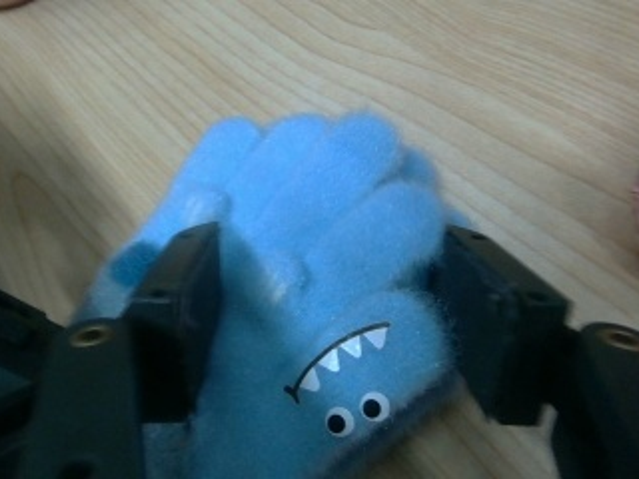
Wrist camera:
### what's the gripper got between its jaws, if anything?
a fuzzy blue glove with a cartoon face

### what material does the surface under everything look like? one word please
wood

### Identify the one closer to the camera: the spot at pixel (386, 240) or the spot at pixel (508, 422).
the spot at pixel (508, 422)

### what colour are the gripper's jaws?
the gripper's jaws are black.

